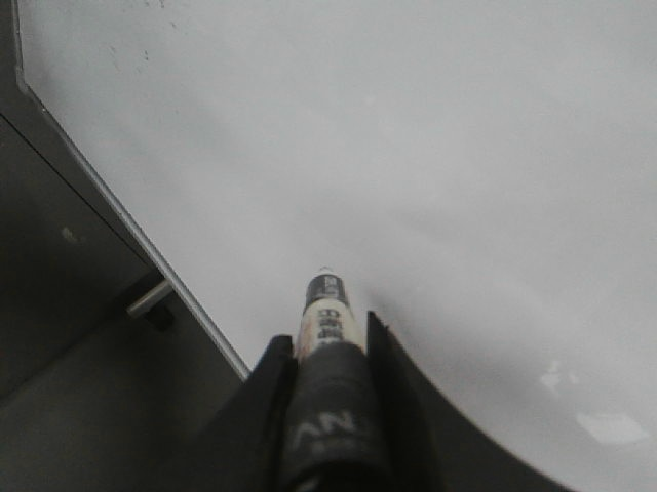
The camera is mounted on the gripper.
Operator: Please report how much more distance separates the camera from the point at (125, 323) than from the point at (84, 41). Roughly is fine.
Robot: Approximately 73 centimetres
Operator: From this vantage point, how far off is the point at (479, 434)? Roughly is fine.
Robot: Approximately 7 centimetres
Operator: Where along the depth axis is the point at (30, 80), counting from the camera? Roughly is fine.
Robot: Approximately 64 centimetres
Operator: What's the camera depth reading for the point at (423, 324)? Roughly is fine.
Robot: Approximately 27 centimetres
